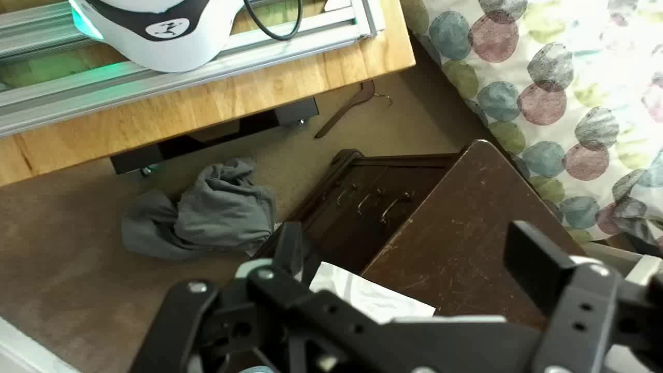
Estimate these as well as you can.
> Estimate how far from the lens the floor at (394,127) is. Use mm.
1383 millimetres
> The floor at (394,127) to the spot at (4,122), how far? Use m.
1.129 metres
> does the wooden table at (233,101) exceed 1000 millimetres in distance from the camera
no
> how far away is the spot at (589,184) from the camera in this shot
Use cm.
106.8 centimetres
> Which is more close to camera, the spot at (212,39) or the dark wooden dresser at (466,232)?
the spot at (212,39)
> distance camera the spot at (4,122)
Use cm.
43.7 centimetres
